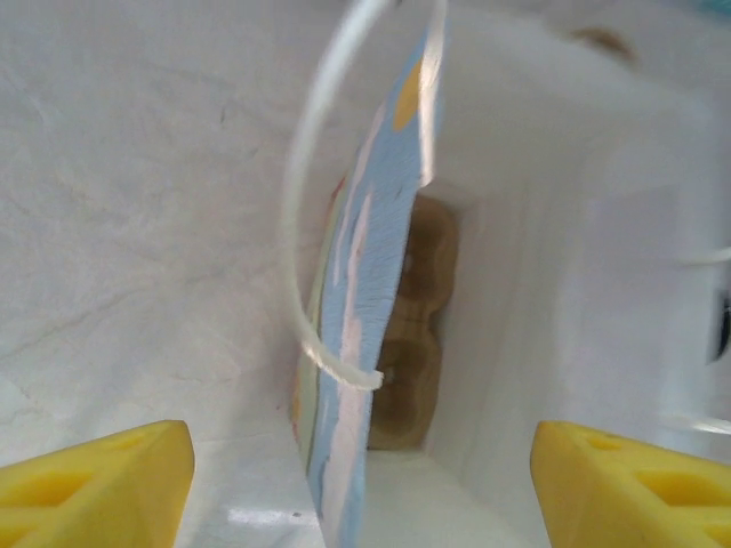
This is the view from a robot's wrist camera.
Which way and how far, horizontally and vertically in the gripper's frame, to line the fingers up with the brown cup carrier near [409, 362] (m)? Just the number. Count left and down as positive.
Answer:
[-0.043, 0.165]
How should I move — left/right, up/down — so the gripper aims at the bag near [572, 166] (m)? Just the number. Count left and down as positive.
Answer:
[-0.115, -0.020]
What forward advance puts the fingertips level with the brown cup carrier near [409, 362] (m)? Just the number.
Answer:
0.247
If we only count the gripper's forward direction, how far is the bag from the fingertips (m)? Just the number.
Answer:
0.175
